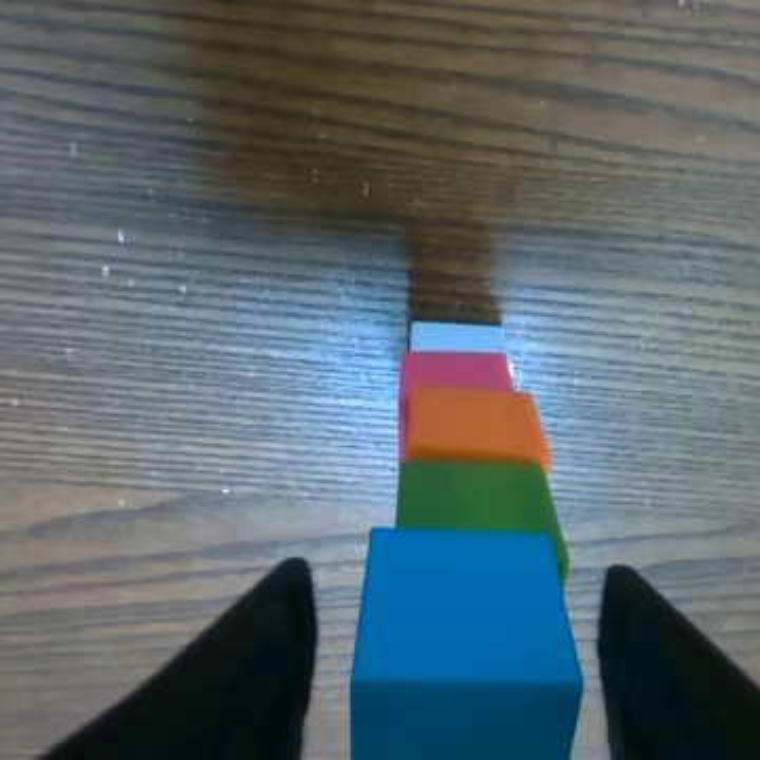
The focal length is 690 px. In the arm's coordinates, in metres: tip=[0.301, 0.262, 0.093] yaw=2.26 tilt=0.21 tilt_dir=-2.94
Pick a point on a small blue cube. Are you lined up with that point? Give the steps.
Small blue cube: at (467, 674)
Spot straight below the gripper: (460, 592)
Error right in the image ~ 0.001 m
Error up in the image ~ 0.007 m (measured in the arm's xy plane; from this camera angle, the point appears below the landing spot)
Image right, in the arm's axes = (cos(yaw), sin(yaw)) = (cos(2.26), sin(2.26)) = (-0.636, 0.772)
Image up, in the arm's axes = (-sin(yaw), cos(yaw)) = (-0.772, -0.636)
Move = error right * image right + error up * image up = 0.001 * (-0.636, 0.772) + 0.007 * (-0.772, -0.636) = (-0.006, -0.004) m
New position = tip + move = (0.301, 0.262) + (-0.006, -0.004) = (0.295, 0.258) m
Length of the move = sqrt((-0.006)**2 + (-0.004)**2) = 0.007 m
Lined up (within 0.02 m)? 0.007 < 0.02, so yes
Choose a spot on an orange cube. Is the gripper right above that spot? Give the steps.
Orange cube: at (471, 423)
Spot straight below the gripper: (460, 592)
Error right in the image ~ 0.003 m
Error up in the image ~ 0.009 m
Image right, in the arm's axes = (cos(yaw), sin(yaw)) = (cos(2.26), sin(2.26)) = (-0.636, 0.772)
Image up, in the arm's axes = (-sin(yaw), cos(yaw)) = (-0.772, -0.636)
Move = error right * image right + error up * image up = 0.003 * (-0.636, 0.772) + 0.009 * (-0.772, -0.636) = (-0.009, -0.003) m
New position = tip + move = (0.301, 0.262) + (-0.009, -0.003) = (0.292, 0.259) m
Length of the move = sqrt((-0.009)**2 + (-0.003)**2) = 0.009 m
Lined up (within 0.02 m)? 0.009 < 0.02, so yes
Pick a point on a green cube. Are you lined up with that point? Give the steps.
Green cube: at (459, 495)
Spot straight below the gripper: (460, 592)
Error right in the image ~ 0.000 m
Error up in the image ~ 0.005 m
Image right, in the arm's axes = (cos(yaw), sin(yaw)) = (cos(2.26), sin(2.26)) = (-0.636, 0.772)
Image up, in the arm's axes = (-sin(yaw), cos(yaw)) = (-0.772, -0.636)
Move = error right * image right + error up * image up = 0.000 * (-0.636, 0.772) + 0.005 * (-0.772, -0.636) = (-0.004, -0.003) m
New position = tip + move = (0.301, 0.262) + (-0.004, -0.003) = (0.297, 0.259) m
Length of the move = sqrt((-0.004)**2 + (-0.003)**2) = 0.005 m
Lined up (within 0.02 m)? 0.005 < 0.02, so yes
